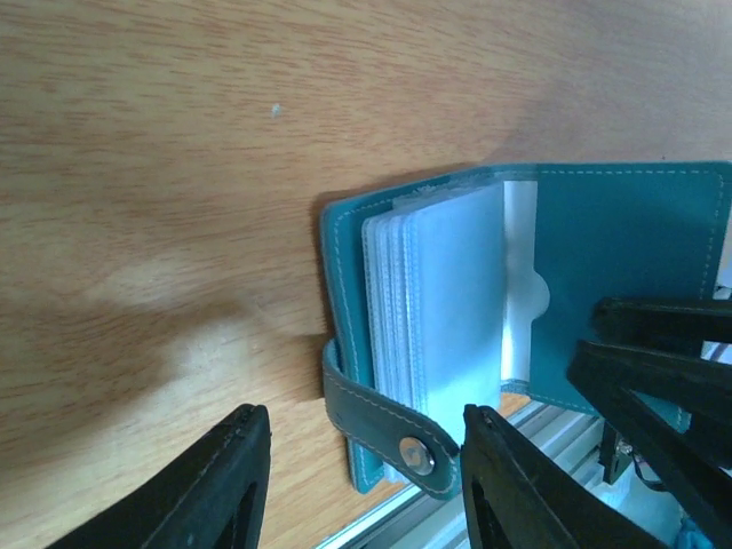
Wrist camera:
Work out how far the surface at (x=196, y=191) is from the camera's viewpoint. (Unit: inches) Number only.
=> 4.1
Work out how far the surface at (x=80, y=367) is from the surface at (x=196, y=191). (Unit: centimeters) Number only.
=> 4.5
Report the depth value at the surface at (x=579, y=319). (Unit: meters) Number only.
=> 0.172
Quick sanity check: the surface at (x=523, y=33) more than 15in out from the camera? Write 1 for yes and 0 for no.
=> 0
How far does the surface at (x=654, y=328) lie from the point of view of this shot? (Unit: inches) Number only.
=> 5.8
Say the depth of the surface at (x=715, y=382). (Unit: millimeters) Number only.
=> 111
